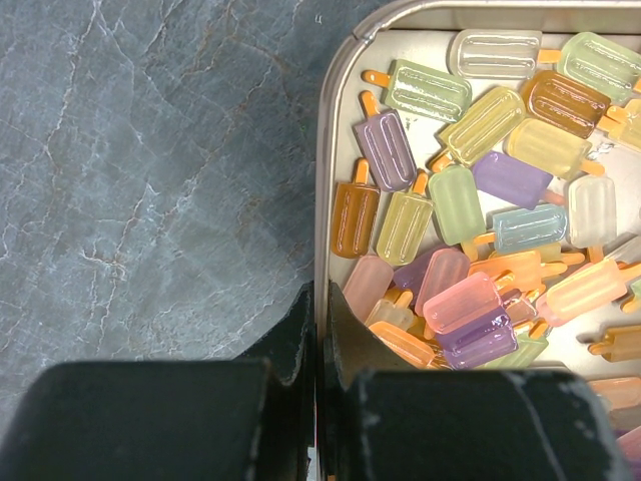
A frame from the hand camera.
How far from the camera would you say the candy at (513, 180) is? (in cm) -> 14.1 centimetres
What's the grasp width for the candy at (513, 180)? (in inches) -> 0.6 inches
